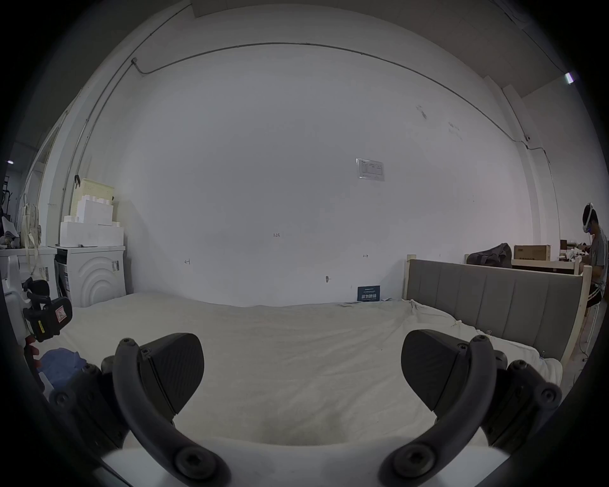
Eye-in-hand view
In this image, pixel x=167, y=130 is behind pixel x=297, y=351 by roughly 48 cm.
The depth of pixel x=231, y=205 is 112 cm.
Pixel x=192, y=166 is at a depth of 109 cm.
Looking through the camera, pixel x=250, y=158 is about 113 cm away.
